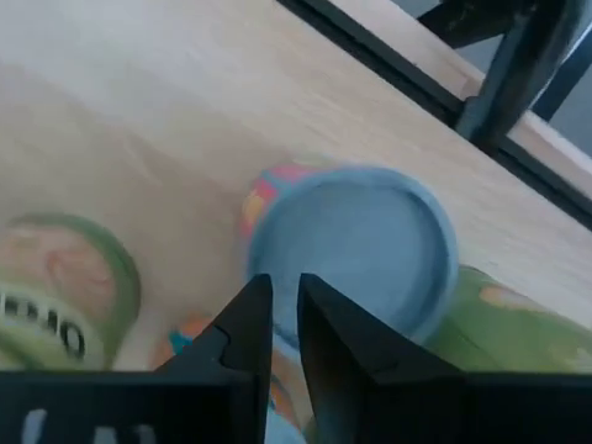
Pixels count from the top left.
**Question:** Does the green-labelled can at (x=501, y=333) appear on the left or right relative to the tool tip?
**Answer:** Right.

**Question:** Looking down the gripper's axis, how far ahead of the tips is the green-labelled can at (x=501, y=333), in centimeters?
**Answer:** About 1.4 centimeters.

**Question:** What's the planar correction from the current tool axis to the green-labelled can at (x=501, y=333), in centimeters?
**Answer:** Right 7.2 centimeters; down 2.3 centimeters.

